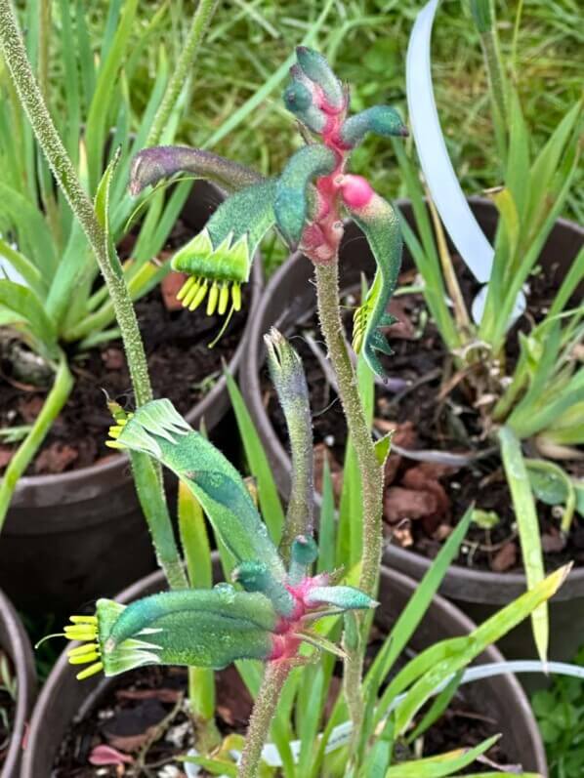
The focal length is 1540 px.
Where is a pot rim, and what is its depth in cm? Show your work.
Position in the image: (385, 571)
Edges: (53, 669), (502, 657)
Apparent size = sqrt((502 - 53)^2 + (669 - 657)^2) = 449 px
Physical size: about 19.2 cm
Depth = focal length * physical size / apparent size = 1540 * 19.2 / 449 = 65.9 cm
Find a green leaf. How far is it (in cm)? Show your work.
Position in the image: (526, 528)
Edges: (507, 427), (546, 659)
Apparent size = sqrt((546 - 507)^2 + (659 - 427)^2) = 235 px
Physical size: about 11.0 cm
Depth = focal length * physical size / apparent size = 1540 * 11.0 / 235 = 72.1 cm
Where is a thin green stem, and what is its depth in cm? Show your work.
Position in the image: (365, 465)
Edges: (334, 262), (354, 750)
Apparent size = sqrt((354 - 334)^2 + (750 - 262)^2) = 488 px
Physical size: about 14.3 cm
Depth = focal length * physical size / apparent size = 1540 * 14.3 / 488 = 45.1 cm
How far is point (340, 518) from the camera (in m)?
0.633
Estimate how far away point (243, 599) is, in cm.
41.7
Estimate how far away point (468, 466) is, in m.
0.793
